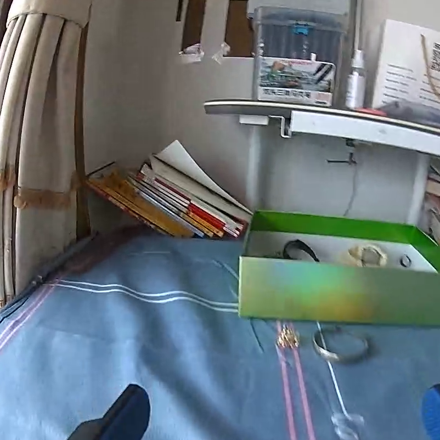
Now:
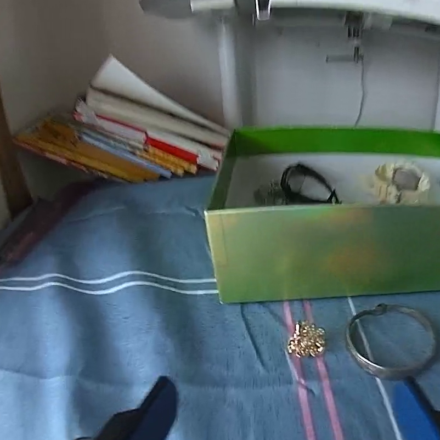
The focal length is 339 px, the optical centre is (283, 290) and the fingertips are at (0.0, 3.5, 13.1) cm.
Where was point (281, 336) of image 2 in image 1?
[273, 337]
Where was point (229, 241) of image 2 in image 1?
[251, 276]
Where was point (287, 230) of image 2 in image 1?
[286, 274]
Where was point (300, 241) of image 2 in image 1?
[292, 282]
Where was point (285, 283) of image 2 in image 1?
[281, 308]
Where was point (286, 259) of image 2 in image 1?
[283, 292]
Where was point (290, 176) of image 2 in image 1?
[290, 248]
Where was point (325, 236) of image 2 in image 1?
[311, 282]
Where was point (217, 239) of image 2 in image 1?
[245, 274]
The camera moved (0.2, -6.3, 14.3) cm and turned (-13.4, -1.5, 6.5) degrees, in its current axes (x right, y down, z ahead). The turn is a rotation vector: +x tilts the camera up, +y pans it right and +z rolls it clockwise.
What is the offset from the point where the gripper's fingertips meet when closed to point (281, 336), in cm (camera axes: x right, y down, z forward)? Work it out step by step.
Same point in image 1: (273, 337)
Lens distortion: small
Corrected for the turn = (273, 337) rotated by (13.4, 1.5, -6.5) degrees = (283, 258)
Disparity in y = 258 − 336 = -78 px
Pixels from centre = 258 − 290 = -32 px
Depth = (focal length × move down − pixels from centre × move ahead) / disparity = (339 × (-6.3) − (-32) × 14.3) / (-78) = (-2135.7 − (-457.6)) / (-78) = -1678.1 / (-78) = 21.5 cm
Right of the camera = (x − centre x) × depth / focal length = (281 − 283) × 21.5 / 339 = -0.1 cm
Down from the camera = (y − centre y) × depth / focal length = (336 − 290) × 21.5 / 339 = 2.9 cm
From the fingertips = (right, down, depth) − fingertips = (-0.1, 2.9, 21.5) − (0.0, 3.5, 13.1) = (-0.1, -0.6, 8.4) cm
Between the fingers? no
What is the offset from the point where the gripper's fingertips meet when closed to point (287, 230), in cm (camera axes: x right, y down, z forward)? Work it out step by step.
Same point in image 1: (286, 274)
Lens distortion: small
Corrected for the turn = (286, 274) rotated by (13.4, 1.5, -6.5) degrees = (289, 192)
Disparity in y = 192 − 230 = -38 px
Pixels from centre = 192 − 290 = -98 px
Depth = (focal length × move down − pixels from centre × move ahead) / disparity = (339 × (-6.3) − (-98) × 14.3) / (-38) = (-2135.7 − (-1401.4)) / (-38) = -734.3 / (-38) = 19.3 cm
Right of the camera = (x − centre x) × depth / focal length = (287 − 283) × 19.3 / 339 = 0.2 cm
Down from the camera = (y − centre y) × depth / focal length = (230 − 290) × 19.3 / 339 = -3.4 cm
From the fingertips = (right, down, depth) − fingertips = (0.2, -3.4, 19.3) − (0.0, 3.5, 13.1) = (0.2, -6.9, 6.2) cm
Between the fingers? no
